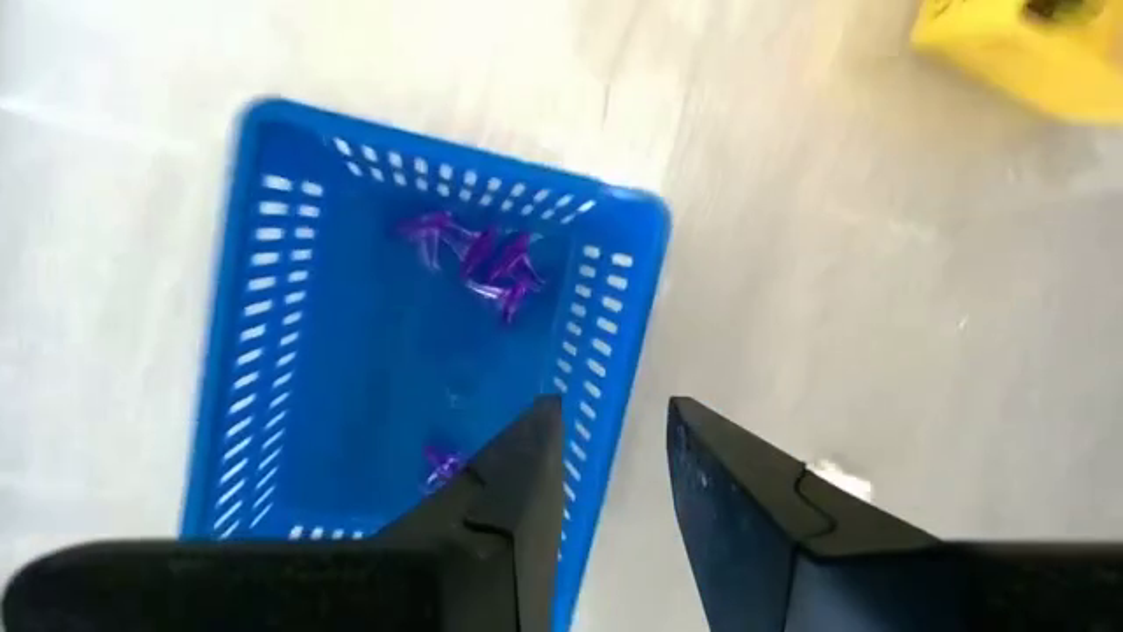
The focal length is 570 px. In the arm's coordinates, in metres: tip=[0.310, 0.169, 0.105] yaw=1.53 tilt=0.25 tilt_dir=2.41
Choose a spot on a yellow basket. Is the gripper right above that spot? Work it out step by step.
Yellow basket: at (1036, 46)
Spot straight below the gripper: (550, 328)
Offset right in the image ≈ 0.153 m
Offset up in the image ≈ 0.094 m
Image right, in the arm's axes = (cos(yaw), sin(yaw)) = (cos(1.53), sin(1.53)) = (0.041, 0.999)
Image up, in the arm's axes = (-sin(yaw), cos(yaw)) = (-0.999, 0.041)
Move = offset right · image right + offset up · image up = 0.153 · (0.041, 0.999) + 0.094 · (-0.999, 0.041) = (-0.088, 0.157) m
Target = tip + move = (0.310, 0.169) + (-0.088, 0.157) = (0.222, 0.326) m
Distance to move = √((-0.088)² + 0.157²) = 0.180 m
Lined up (within 0.02 m)? 0.180 ≥ 0.02, so no
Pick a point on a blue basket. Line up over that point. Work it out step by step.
Blue basket: at (369, 362)
Spot straight below the gripper: (550, 328)
Offset right in the image ≈ -0.066 m
Offset up in the image ≈ -0.011 m
Image right, in the arm's axes = (cos(yaw), sin(yaw)) = (cos(1.53), sin(1.53)) = (0.041, 0.999)
Image up, in the arm's axes = (-sin(yaw), cos(yaw)) = (-0.999, 0.041)
Move = offset right · image right + offset up · image up = -0.066 · (0.041, 0.999) + (-0.011) · (-0.999, 0.041) = (0.008, -0.066) m
Target = tip + move = (0.310, 0.169) + (0.008, -0.066) = (0.318, 0.103) m
Distance to move = √(0.008² + (-0.066)²) = 0.066 m
Lined up before the move (within 0.02 m)? 0.066 ≥ 0.02, so no
